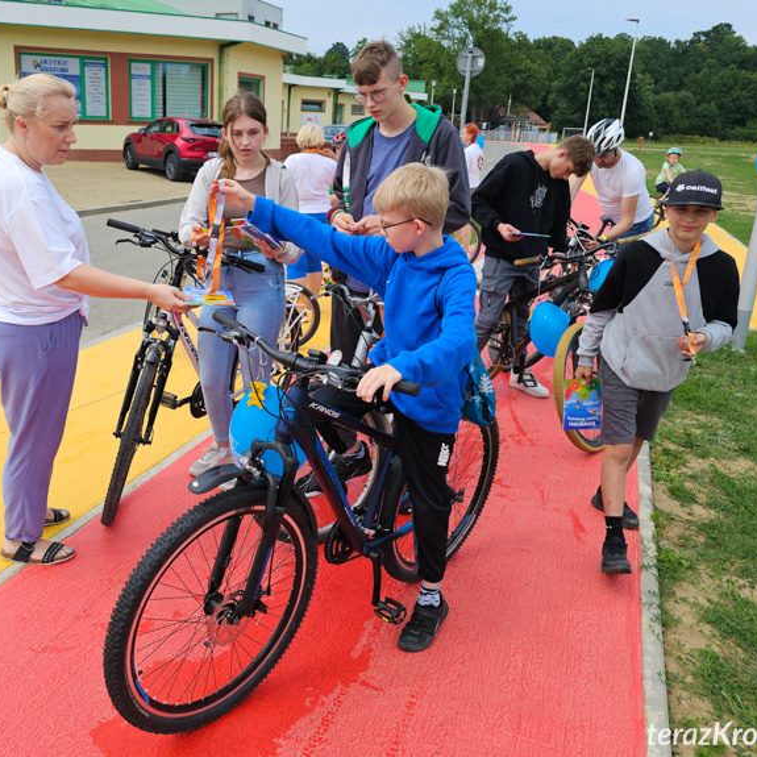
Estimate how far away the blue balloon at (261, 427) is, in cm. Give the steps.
Edge pixels: (247, 391), (280, 476)
Actual span ≈ 32.1 cm
Span in the image = √((280 - 247)² + (476 - 391)²) = 91 px
Focal length ≈ 720 px
Depth = focal length × actual span / span in the image = 720 × 32.1 / 91 = 254.0 cm
